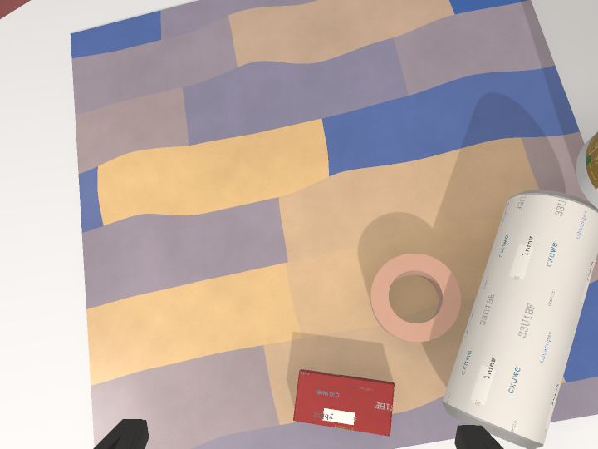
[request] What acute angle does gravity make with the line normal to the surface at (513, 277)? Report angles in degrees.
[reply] 35
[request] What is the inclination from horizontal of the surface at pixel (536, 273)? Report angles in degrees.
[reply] 13
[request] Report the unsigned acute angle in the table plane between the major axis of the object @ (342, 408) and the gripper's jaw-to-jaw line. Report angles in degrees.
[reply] 7
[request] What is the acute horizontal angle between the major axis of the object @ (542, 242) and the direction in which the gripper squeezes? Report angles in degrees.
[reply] 69
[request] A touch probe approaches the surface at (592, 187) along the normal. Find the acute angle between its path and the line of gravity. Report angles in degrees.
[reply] 89
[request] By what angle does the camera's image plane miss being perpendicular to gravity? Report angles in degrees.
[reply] 17
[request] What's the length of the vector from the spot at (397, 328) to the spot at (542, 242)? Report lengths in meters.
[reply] 0.09
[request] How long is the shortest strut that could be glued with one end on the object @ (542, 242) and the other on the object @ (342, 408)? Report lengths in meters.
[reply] 0.03
